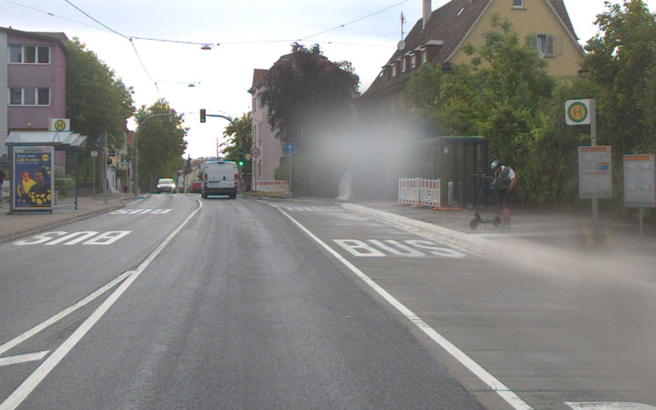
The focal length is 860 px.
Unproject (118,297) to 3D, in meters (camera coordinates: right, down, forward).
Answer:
(-2.63, 1.11, 10.80)

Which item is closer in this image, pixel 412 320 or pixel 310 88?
pixel 412 320

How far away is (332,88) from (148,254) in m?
51.1

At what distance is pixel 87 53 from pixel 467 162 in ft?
125

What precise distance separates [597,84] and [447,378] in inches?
777

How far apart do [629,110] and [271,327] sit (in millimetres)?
18427

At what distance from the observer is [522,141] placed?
110ft

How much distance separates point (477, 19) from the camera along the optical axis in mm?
53141

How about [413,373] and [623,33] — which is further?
[623,33]

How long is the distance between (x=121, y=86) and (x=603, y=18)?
198ft

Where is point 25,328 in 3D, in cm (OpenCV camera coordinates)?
(-315, 122, 893)

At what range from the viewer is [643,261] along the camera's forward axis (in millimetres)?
13487

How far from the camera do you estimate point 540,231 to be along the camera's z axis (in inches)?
772

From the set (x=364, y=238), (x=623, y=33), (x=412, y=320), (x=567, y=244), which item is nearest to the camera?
(x=412, y=320)

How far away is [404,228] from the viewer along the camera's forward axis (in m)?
24.1

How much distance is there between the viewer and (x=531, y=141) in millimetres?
33315

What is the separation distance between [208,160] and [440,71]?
14.9m

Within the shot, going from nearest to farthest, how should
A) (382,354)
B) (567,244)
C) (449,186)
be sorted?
1. (382,354)
2. (567,244)
3. (449,186)

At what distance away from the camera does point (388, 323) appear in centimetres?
912

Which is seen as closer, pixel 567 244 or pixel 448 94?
pixel 567 244

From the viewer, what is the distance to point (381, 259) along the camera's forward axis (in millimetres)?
15632

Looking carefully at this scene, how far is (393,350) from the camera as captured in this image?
25.4ft

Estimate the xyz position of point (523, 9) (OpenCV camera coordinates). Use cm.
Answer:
(1219, -1162, 5378)
